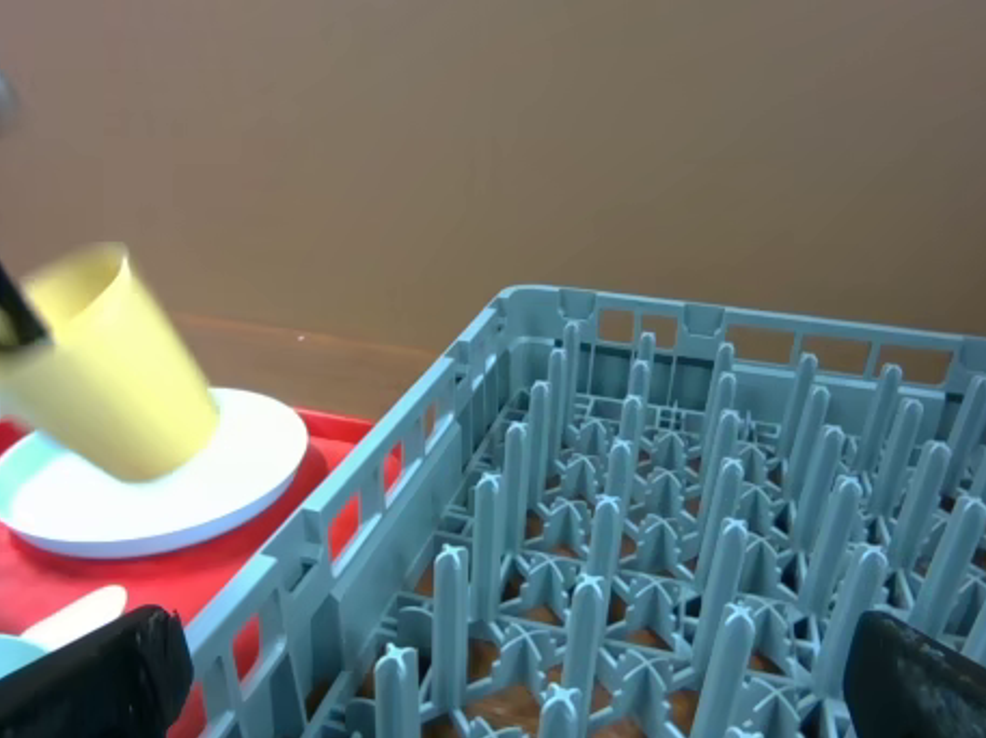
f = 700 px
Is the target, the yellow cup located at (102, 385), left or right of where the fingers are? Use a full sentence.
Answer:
Compared with the jaws, the yellow cup located at (102, 385) is off to the left.
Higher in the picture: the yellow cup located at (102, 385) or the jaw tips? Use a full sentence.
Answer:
In the picture, the yellow cup located at (102, 385) appears higher than the jaw tips.
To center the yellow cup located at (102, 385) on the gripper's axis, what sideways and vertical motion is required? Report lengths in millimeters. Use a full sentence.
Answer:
Move the gripper 161 millimeters to the left and 42 millimeters down.
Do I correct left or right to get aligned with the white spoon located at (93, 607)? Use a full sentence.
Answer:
In the photo, the white spoon located at (93, 607) is found to the left of the gripper.
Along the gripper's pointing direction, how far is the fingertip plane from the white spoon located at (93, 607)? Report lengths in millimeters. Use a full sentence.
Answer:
Projected onto the approach axis, the distance from the fingertips to the white spoon located at (93, 607) comes to 181 millimeters.
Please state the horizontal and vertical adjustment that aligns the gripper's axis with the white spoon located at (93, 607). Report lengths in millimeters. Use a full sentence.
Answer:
It's 198 millimeters to the left and 160 millimeters down in the gripper's frame.
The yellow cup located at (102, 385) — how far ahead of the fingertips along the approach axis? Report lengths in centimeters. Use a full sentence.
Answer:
Projected onto the approach axis, the distance from the fingertips to the yellow cup located at (102, 385) comes to 17.5 centimeters.
